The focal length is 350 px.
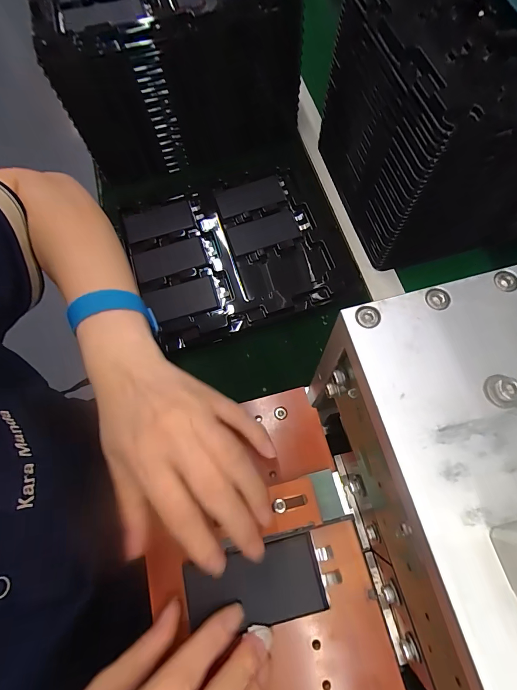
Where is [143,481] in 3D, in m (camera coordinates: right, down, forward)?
(-0.064, 0.076, 0.196)

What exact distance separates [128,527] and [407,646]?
6.51 inches

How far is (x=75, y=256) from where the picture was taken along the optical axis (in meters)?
0.289

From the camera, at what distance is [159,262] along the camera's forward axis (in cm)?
42.2

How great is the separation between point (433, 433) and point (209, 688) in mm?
184

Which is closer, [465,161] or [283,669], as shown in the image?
[283,669]

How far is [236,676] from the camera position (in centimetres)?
19.1

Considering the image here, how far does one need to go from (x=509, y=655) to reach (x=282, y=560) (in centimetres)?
14.7

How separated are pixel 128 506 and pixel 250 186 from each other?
1.300 feet

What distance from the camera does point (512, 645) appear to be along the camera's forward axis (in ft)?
0.344

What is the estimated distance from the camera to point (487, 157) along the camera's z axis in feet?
0.968

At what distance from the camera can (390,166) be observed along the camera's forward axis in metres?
0.341

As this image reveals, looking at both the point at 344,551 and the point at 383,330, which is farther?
the point at 344,551

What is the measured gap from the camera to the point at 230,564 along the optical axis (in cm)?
22.7

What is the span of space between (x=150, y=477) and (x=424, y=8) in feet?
1.459

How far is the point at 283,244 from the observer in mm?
420

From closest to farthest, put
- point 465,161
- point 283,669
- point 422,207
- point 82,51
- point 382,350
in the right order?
point 382,350
point 283,669
point 465,161
point 422,207
point 82,51

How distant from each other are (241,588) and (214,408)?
11.7 cm

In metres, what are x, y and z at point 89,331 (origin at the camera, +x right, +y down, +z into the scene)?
(-0.122, -0.010, 0.254)

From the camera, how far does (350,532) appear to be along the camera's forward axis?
23.0cm

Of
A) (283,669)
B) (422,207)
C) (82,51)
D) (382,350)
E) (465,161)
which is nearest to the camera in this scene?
(382,350)

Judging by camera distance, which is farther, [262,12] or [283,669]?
[262,12]

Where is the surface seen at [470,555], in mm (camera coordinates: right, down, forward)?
(68, 68, 113)
